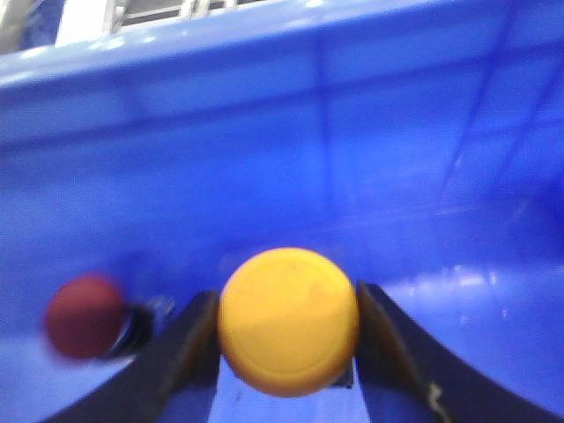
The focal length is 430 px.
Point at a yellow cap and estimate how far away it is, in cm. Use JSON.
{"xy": [288, 315], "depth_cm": 10.6}
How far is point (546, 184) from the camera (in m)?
0.224
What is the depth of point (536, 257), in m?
0.238
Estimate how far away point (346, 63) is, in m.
0.141
